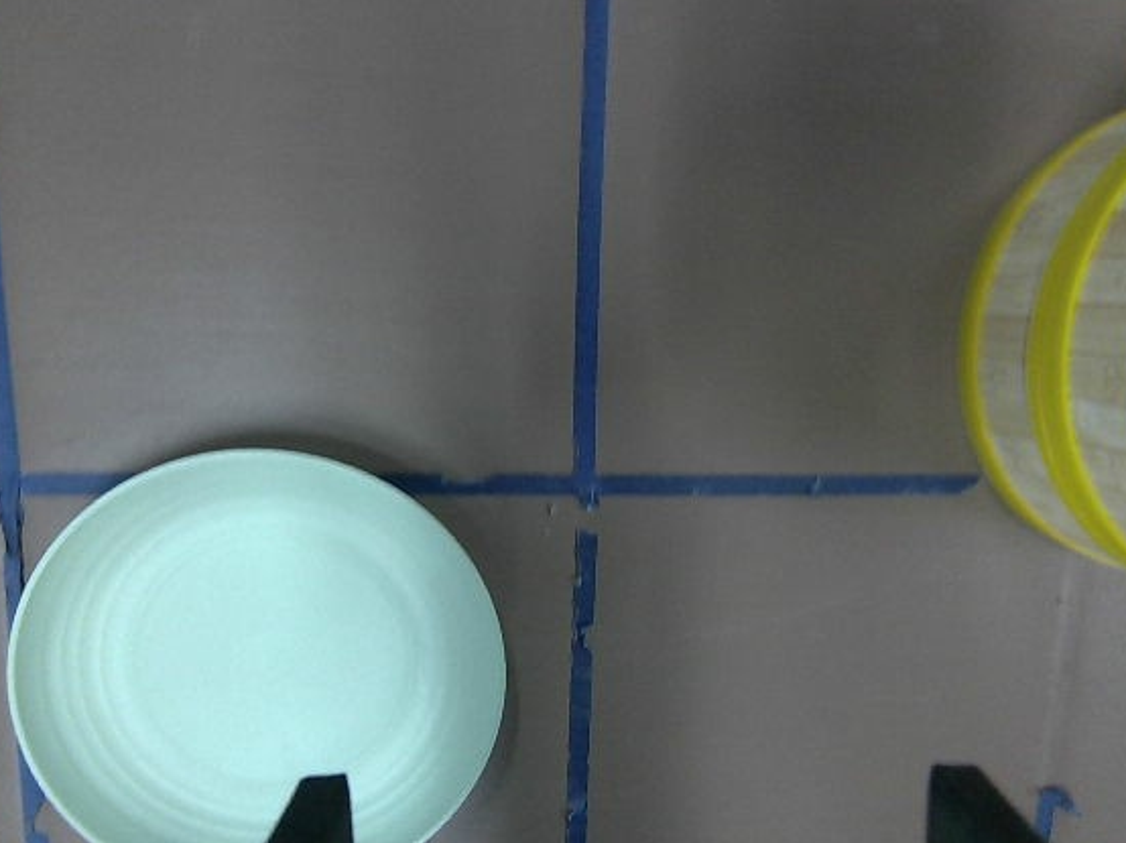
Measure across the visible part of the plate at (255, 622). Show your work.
Real size ~ 20.0 cm
Edges: (9, 697), (501, 640)
Apparent size = sqrt((501 - 9)**2 + (697 - 640)**2) = 495 px
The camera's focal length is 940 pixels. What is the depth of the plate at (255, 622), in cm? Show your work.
Distance = focal length * real size / apparent size = 940 * 20.0 / 495 = 38.0 cm
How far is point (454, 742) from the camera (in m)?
0.419
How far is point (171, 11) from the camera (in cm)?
36.8
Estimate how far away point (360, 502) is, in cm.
39.4
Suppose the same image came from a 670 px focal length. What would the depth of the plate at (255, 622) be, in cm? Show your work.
Distance = focal length * real size / apparent size = 670 * 20.0 / 495 = 27.1 cm
